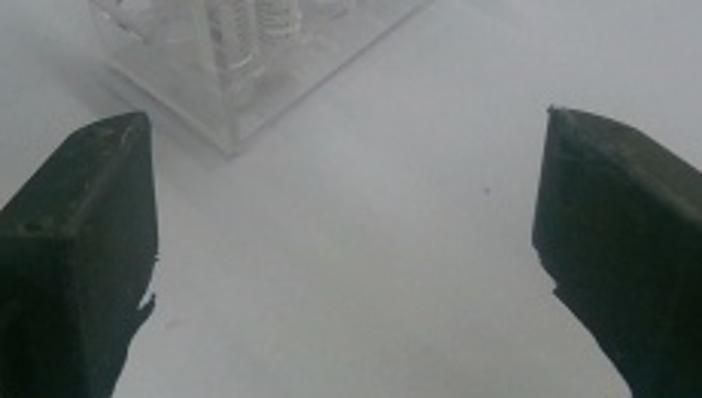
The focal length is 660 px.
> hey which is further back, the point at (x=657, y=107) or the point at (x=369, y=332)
the point at (x=657, y=107)
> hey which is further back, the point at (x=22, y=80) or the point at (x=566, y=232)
the point at (x=22, y=80)
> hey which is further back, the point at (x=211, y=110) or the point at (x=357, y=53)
the point at (x=357, y=53)
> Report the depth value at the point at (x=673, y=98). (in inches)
10.2 in
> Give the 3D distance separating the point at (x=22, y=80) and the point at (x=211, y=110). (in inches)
3.7 in
